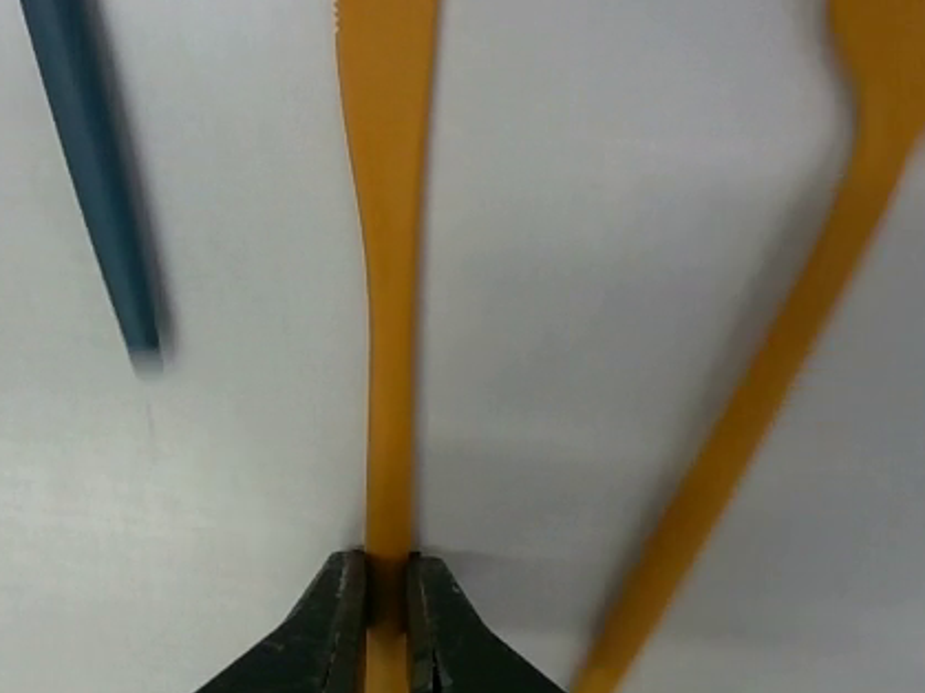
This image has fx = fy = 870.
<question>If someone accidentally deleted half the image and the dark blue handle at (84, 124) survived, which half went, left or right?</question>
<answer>right</answer>
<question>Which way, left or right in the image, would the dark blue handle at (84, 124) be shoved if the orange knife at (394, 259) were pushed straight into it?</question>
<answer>left</answer>
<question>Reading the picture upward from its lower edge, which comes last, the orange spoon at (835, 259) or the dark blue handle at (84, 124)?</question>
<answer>the dark blue handle</answer>
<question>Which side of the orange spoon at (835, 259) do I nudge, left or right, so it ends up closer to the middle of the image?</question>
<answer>right</answer>
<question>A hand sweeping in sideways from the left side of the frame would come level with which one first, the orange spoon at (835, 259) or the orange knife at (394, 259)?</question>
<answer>the orange knife</answer>
